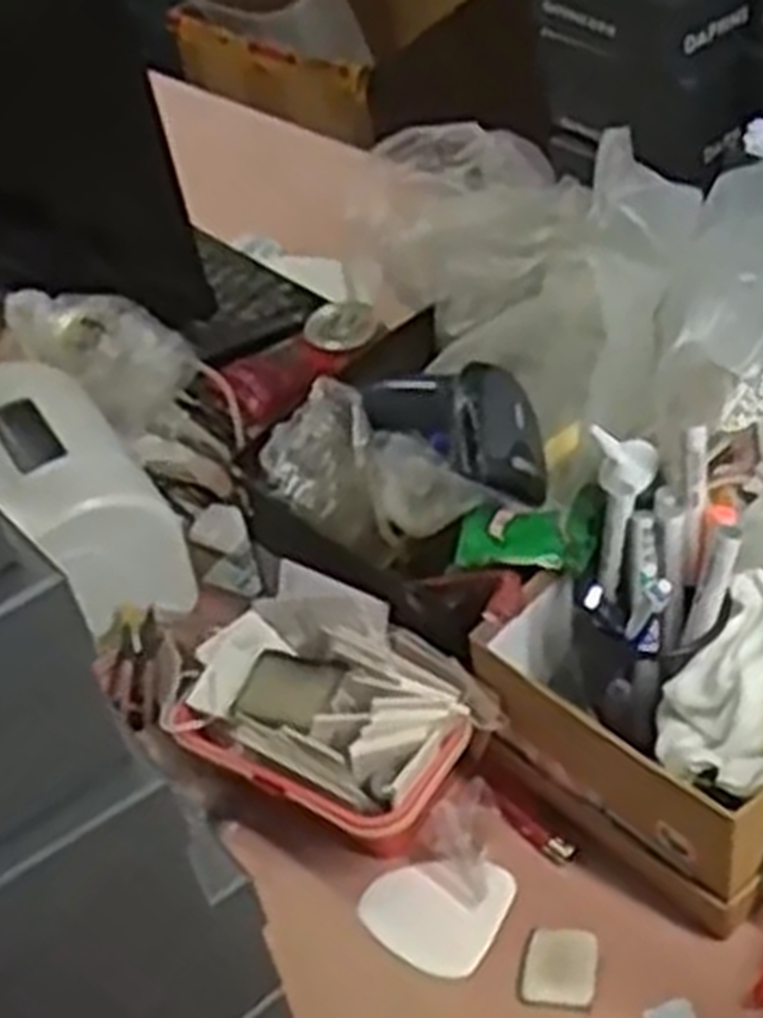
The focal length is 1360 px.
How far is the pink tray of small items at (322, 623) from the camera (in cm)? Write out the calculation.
Edges: (210, 629), (442, 792)
Physical size ≈ 16.5 cm
Size in pixels = √((442 − 210)² + (792 − 629)²) = 284 px
Distance from the camera = focal length × physical size ÷ size in pixels = 1360 × 16.5 ÷ 284 = 79.0 cm
